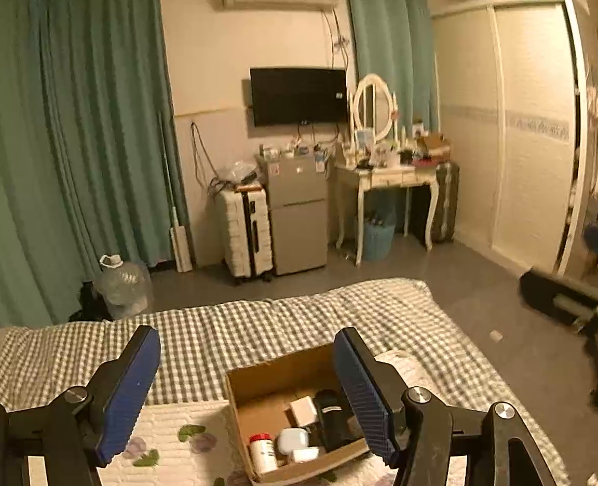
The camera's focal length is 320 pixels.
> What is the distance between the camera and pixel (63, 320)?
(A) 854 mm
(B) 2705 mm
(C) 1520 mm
C
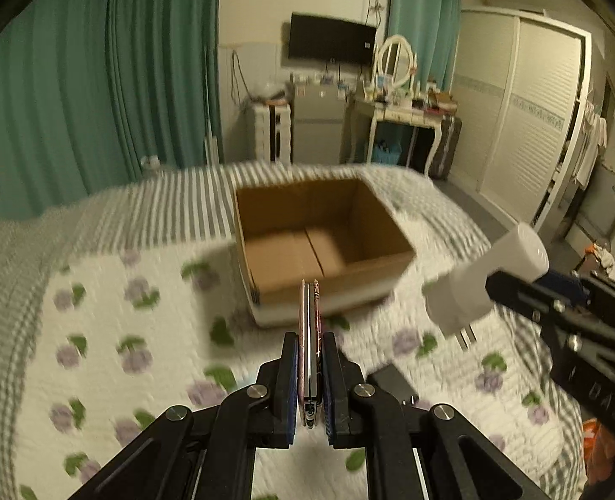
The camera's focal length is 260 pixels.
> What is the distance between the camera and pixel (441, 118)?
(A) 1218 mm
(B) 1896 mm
B
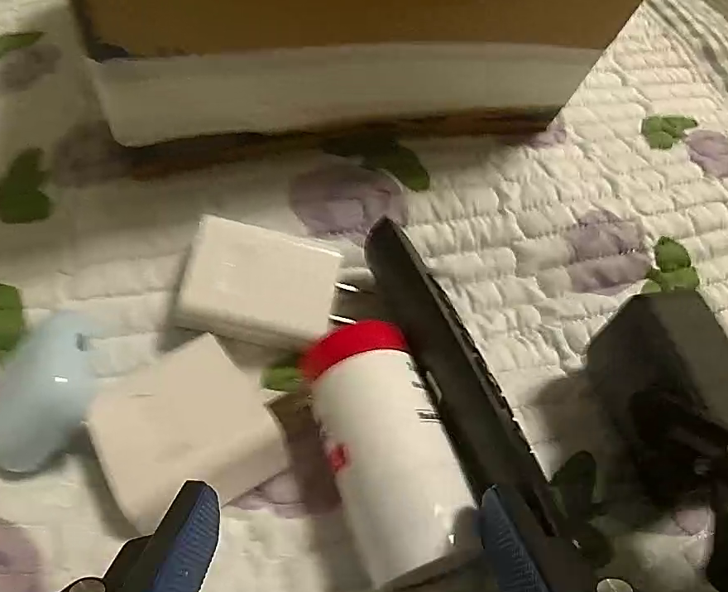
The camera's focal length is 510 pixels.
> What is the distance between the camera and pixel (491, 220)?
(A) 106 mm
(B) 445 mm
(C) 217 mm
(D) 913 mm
C
